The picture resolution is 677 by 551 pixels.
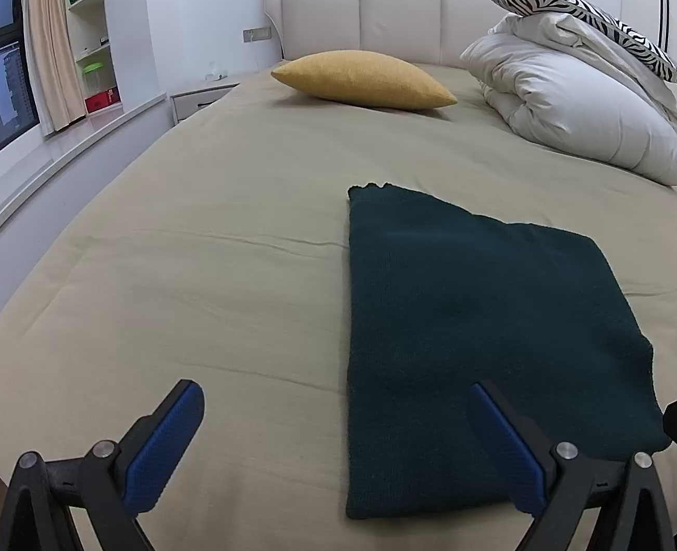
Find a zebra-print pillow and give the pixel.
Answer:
(588, 14)

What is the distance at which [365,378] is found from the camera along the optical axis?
17.4 centimetres

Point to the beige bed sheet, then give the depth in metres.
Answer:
(208, 302), 0.238 metres

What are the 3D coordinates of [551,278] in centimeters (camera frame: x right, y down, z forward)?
(17.3, 0.1, 21.9)

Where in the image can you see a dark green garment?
(468, 338)

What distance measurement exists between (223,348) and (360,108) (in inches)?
25.26

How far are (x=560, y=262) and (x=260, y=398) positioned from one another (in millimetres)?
268

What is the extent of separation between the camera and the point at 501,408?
0.287 feet

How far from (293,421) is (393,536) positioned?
0.088 m

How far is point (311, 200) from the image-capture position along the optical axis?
34.9 cm

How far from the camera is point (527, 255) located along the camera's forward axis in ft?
0.781

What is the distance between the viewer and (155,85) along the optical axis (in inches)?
59.84

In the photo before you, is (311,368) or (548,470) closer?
(548,470)

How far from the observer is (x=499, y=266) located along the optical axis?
22.4cm

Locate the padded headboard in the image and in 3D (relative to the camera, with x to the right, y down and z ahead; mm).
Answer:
[375, 14], at (206, -1416, 1301)

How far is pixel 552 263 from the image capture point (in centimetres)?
23.5

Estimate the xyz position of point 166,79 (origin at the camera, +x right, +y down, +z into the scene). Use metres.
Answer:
(-1.086, -1.262, 1.541)

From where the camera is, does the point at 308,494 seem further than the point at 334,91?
No

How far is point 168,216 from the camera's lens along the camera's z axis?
0.336m

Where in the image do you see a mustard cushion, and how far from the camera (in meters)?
(364, 81), 0.613 meters

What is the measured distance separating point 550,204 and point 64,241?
0.681 m

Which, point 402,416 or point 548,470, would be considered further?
point 402,416
